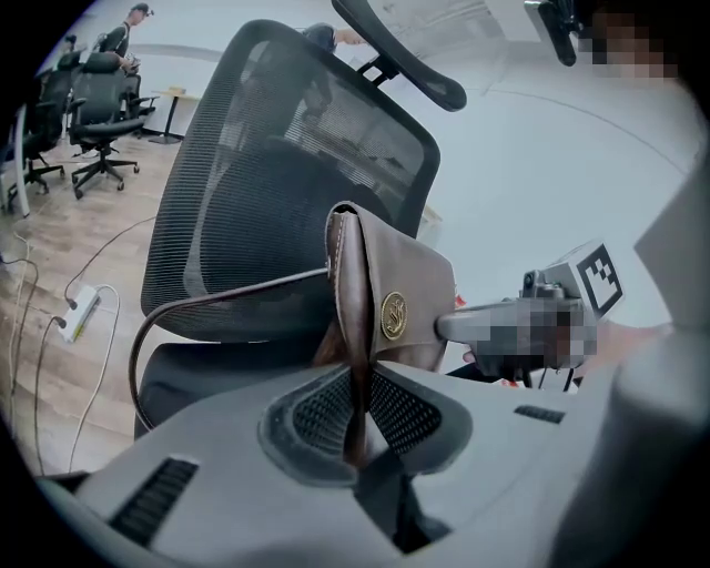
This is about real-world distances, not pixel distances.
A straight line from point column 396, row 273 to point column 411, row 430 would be 0.096 m long.
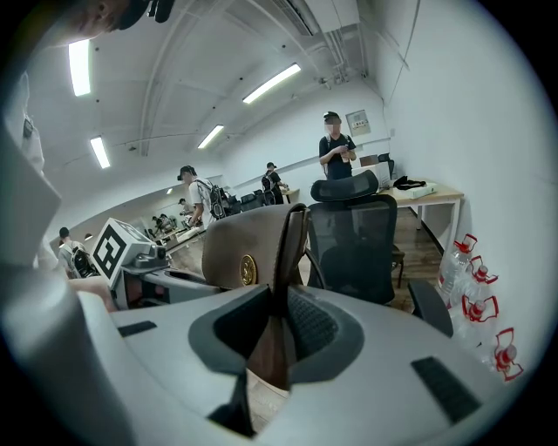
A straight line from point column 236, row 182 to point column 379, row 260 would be 5.070 m long.
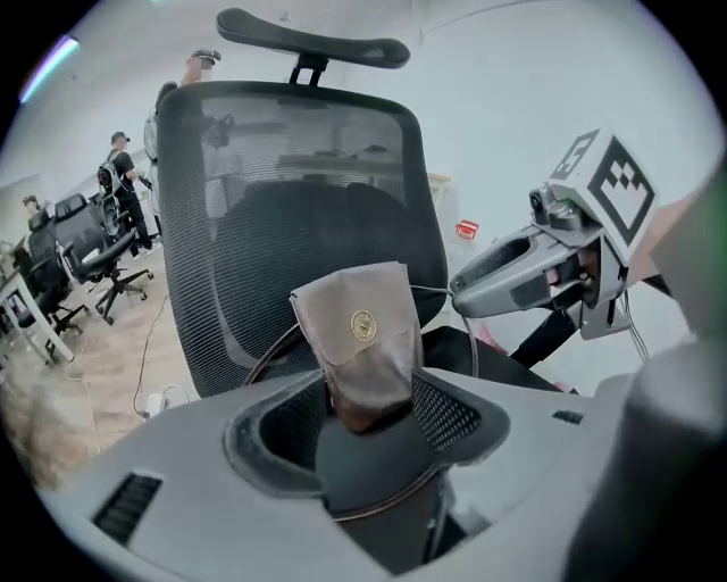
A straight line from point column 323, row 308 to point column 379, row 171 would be 0.260 m long.
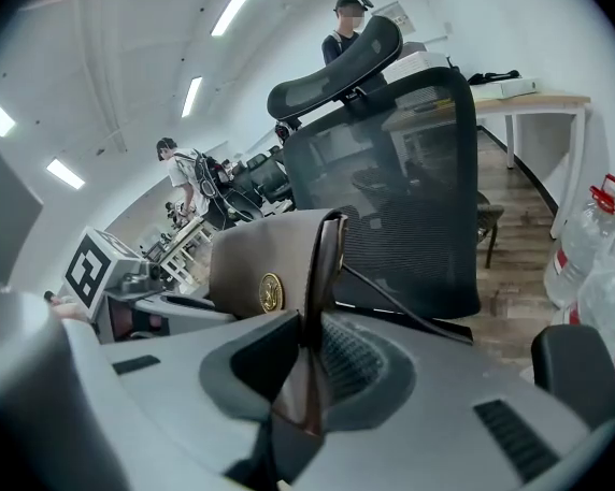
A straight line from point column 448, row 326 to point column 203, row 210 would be 1.752 m long.
